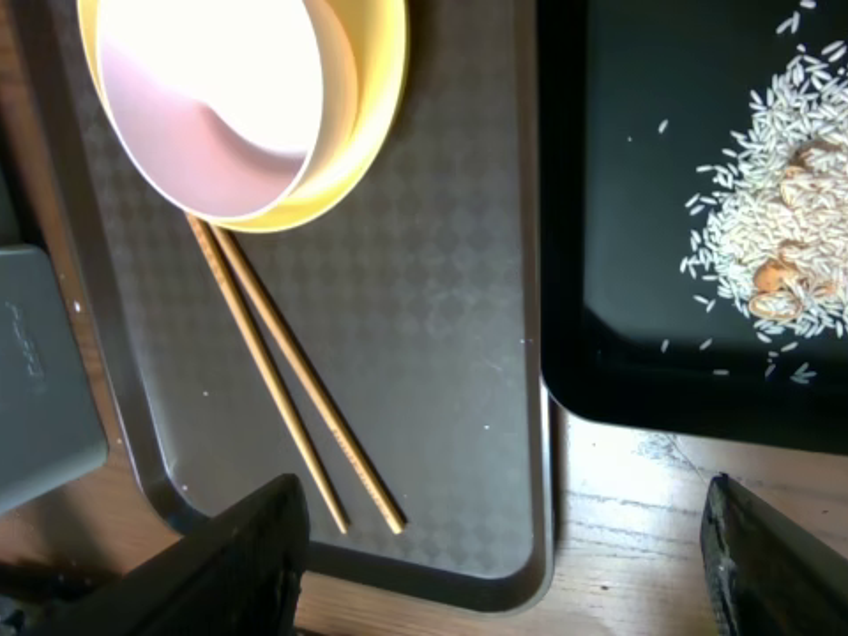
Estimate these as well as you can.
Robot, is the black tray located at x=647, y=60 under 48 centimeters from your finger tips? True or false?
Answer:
true
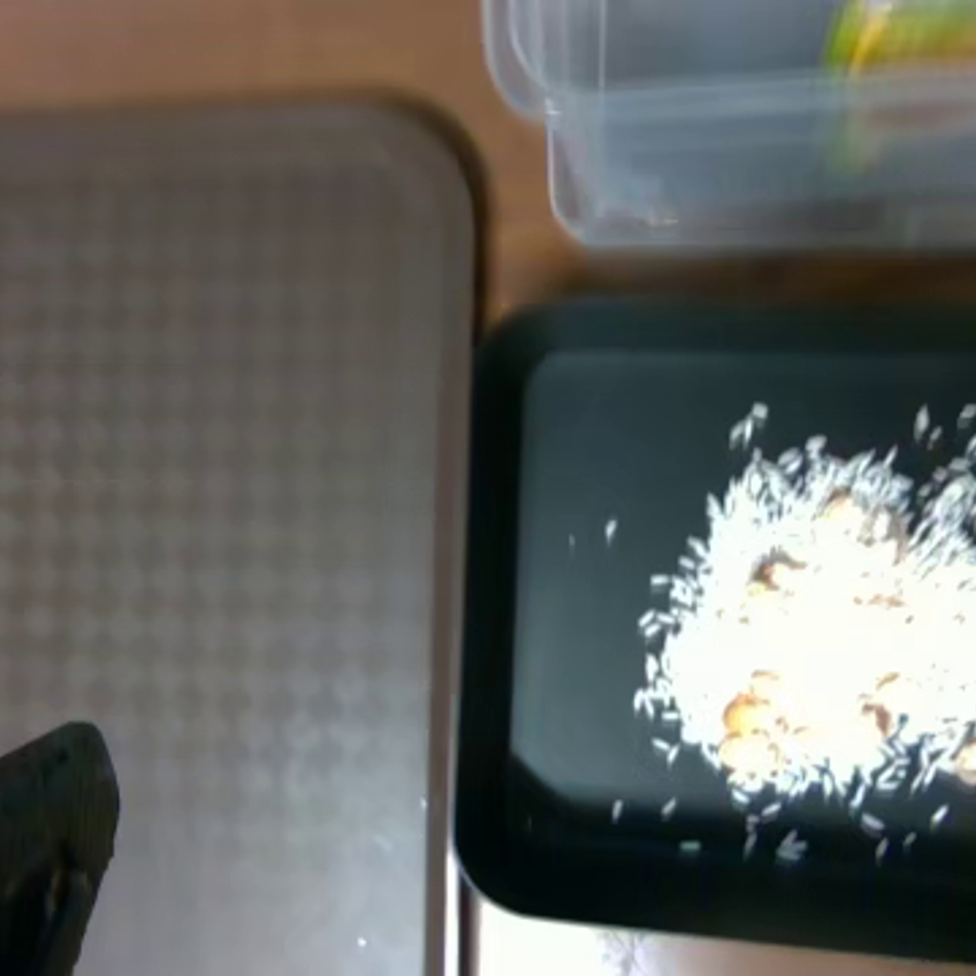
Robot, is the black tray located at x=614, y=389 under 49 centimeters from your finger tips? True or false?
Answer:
true
